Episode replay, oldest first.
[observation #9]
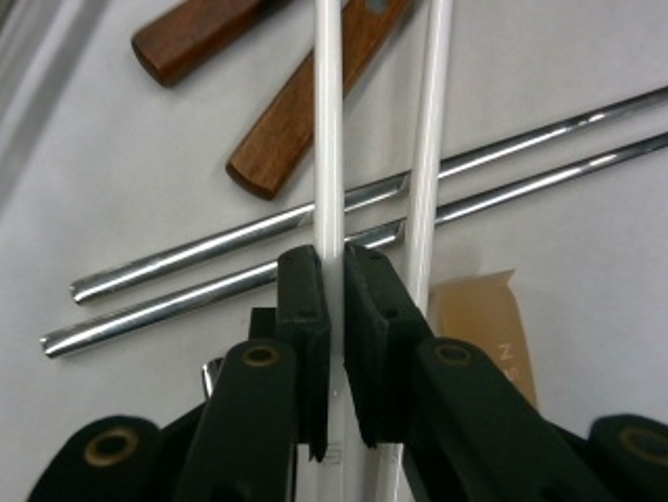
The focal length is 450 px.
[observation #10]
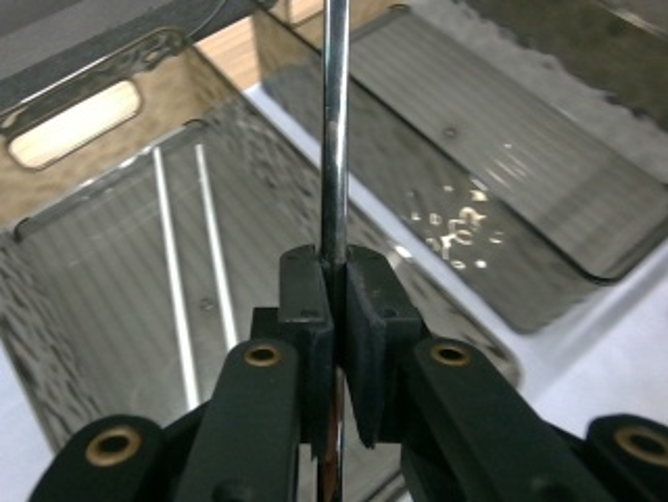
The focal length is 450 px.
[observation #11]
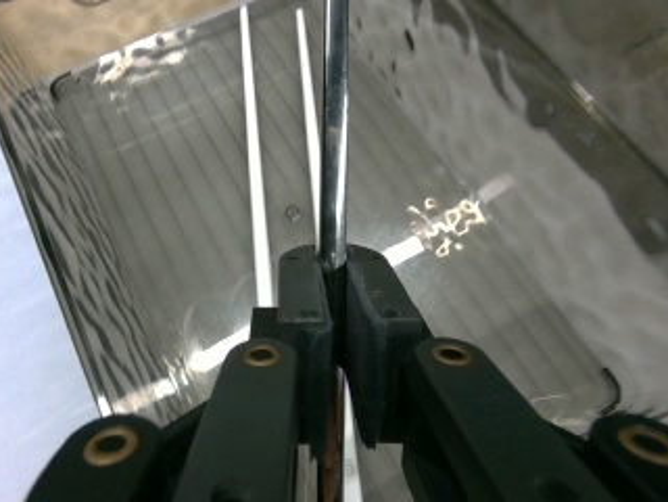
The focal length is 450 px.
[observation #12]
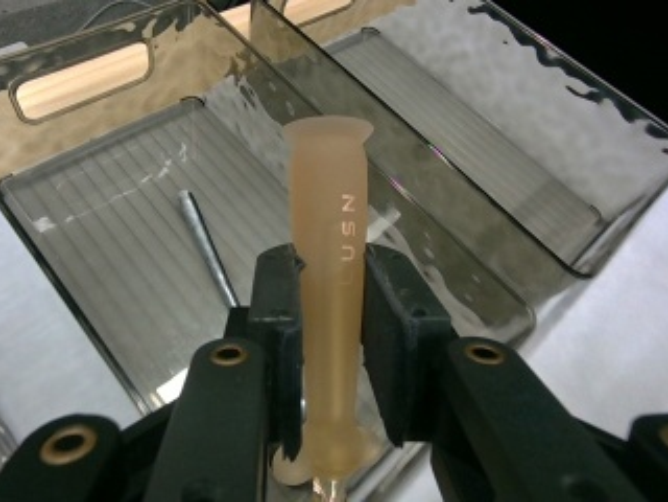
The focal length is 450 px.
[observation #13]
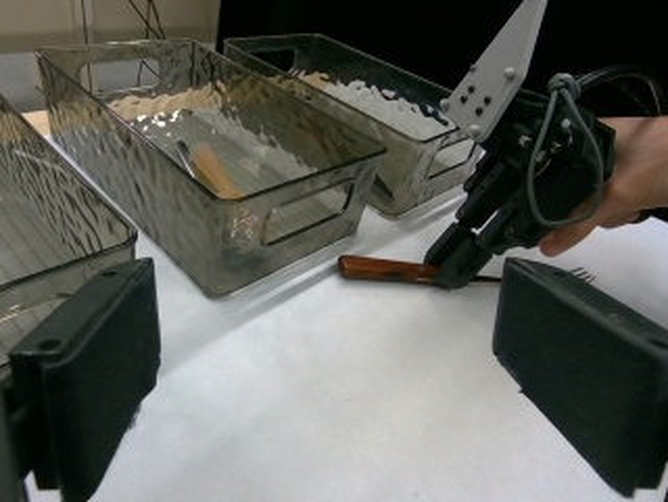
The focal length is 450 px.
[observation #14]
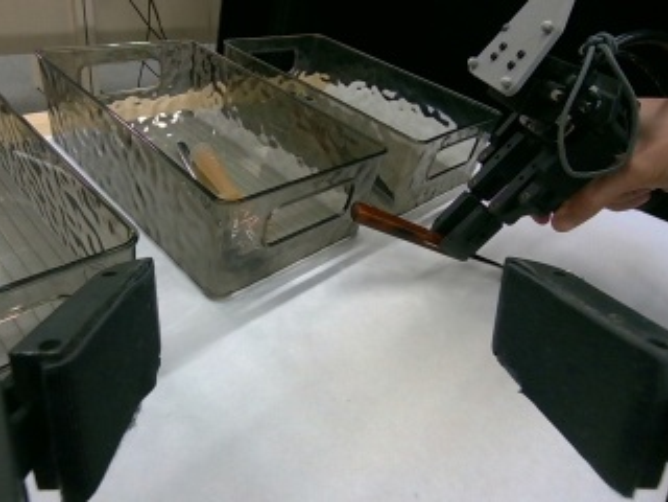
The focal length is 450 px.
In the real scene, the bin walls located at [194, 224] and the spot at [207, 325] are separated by 61 mm, point to point.
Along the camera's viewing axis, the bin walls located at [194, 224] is 262 mm out.
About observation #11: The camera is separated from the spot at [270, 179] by 203 mm.
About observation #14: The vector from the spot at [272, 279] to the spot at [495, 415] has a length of 160 mm.
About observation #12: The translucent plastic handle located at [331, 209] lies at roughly 83 mm from the camera.
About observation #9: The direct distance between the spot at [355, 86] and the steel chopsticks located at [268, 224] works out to 48 mm.
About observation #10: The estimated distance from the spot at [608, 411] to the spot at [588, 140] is 178 mm.
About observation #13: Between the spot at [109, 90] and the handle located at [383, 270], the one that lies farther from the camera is the spot at [109, 90].
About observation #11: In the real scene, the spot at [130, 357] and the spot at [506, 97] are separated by 147 mm, point to point.
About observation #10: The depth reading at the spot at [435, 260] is 278 mm.
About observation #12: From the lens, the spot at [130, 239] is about 256 mm away.
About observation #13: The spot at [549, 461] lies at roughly 252 mm from the camera.
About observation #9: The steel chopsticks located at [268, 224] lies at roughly 122 mm from the camera.
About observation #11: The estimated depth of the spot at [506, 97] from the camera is 161 mm.
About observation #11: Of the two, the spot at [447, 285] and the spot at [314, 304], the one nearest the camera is the spot at [314, 304].
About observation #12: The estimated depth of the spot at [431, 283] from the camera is 245 mm.
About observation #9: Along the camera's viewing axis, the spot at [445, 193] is 130 mm out.
